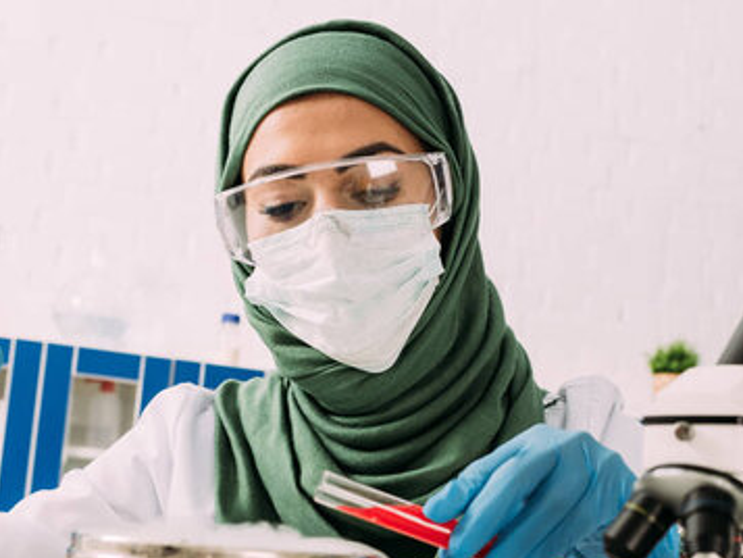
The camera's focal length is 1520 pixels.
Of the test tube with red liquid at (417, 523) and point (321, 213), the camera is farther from point (321, 213).
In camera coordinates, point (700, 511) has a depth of 0.80m.
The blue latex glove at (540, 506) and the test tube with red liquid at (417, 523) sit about 0.10m from each other.
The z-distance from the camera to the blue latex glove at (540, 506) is 1.07m.
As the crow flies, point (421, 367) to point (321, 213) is 0.19m.
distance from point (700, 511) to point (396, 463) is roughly 0.76m
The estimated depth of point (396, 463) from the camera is 1.55m.
